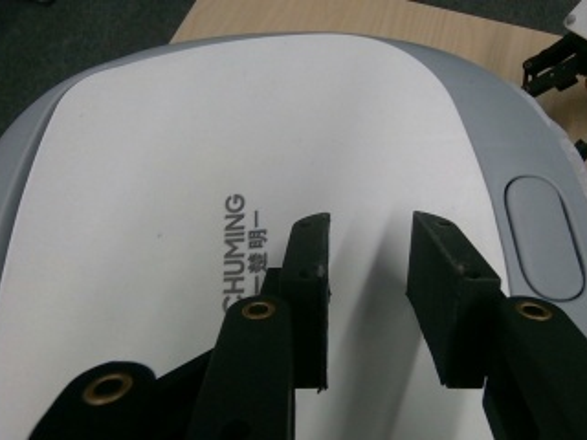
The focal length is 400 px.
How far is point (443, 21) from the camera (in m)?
0.482
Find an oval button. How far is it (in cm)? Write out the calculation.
Position in the image: (542, 231)
Edges: (527, 176), (561, 302)
Apparent size = √((561 - 527)² + (302 - 176)²) = 131 px
Real size ≈ 4.1 cm
Distance from the camera = focal length · real size / apparent size = 400 · 4.1 / 131 = 12.5 cm
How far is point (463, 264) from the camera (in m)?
0.076
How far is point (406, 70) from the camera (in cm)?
14.8
